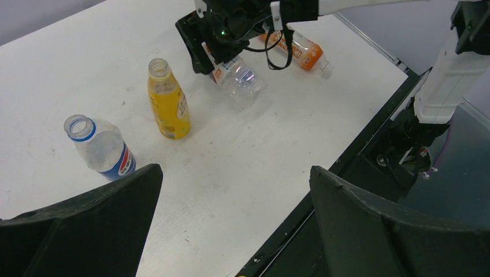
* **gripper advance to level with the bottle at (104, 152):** 11 cm
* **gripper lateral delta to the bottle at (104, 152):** 18 cm to the left
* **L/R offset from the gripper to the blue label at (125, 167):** 18 cm to the left
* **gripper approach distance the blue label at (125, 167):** 13 cm
